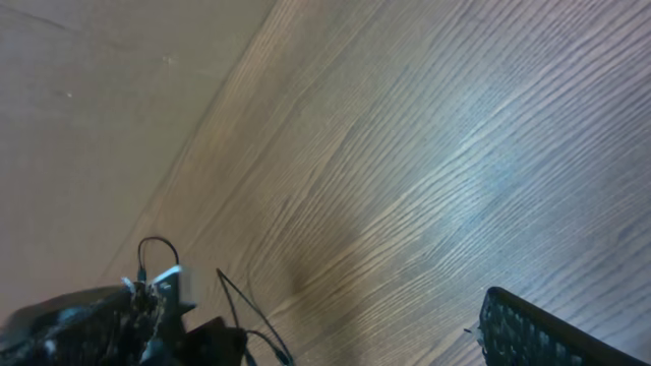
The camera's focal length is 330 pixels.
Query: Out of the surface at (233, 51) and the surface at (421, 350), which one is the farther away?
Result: The surface at (233, 51) lies farther out.
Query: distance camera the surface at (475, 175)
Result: The surface at (475, 175) sits about 15in away.
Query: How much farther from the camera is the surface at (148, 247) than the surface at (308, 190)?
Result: By about 10in.
